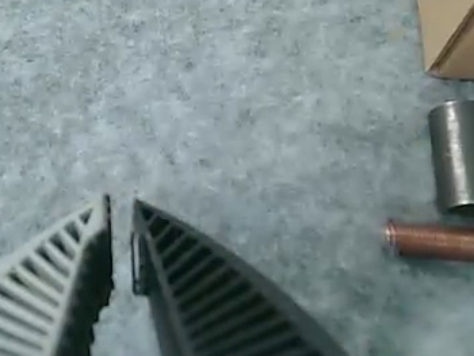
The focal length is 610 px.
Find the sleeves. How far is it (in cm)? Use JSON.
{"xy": [466, 160], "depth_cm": 17.2}
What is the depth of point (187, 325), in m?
0.094
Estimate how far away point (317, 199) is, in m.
0.183
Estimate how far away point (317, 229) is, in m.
0.179
